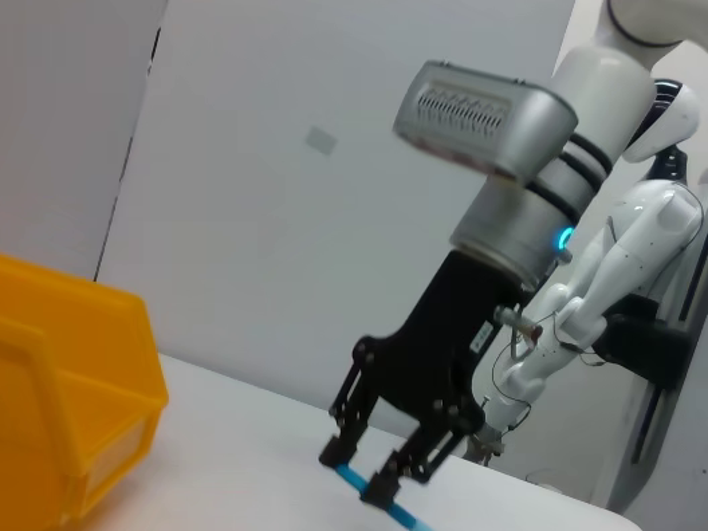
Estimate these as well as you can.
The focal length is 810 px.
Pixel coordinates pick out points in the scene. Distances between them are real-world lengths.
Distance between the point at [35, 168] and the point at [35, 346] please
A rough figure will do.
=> Approximately 51 centimeters
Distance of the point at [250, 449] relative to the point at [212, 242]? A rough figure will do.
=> Approximately 27 centimeters
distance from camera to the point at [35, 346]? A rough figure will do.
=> Approximately 40 centimeters
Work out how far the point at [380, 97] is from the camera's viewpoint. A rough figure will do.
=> Approximately 83 centimeters
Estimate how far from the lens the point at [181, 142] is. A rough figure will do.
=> Approximately 86 centimeters
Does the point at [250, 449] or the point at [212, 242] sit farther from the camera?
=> The point at [212, 242]
